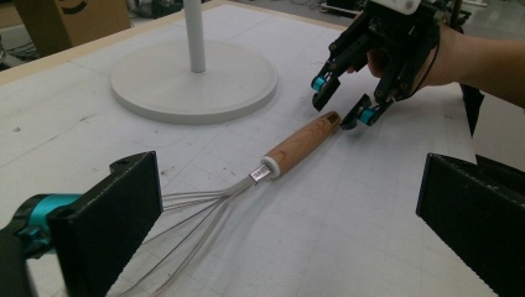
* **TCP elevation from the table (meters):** 0.095
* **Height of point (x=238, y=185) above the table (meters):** 0.000
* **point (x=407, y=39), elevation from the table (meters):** 0.098
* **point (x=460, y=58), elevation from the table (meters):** 0.078
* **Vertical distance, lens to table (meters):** 0.175
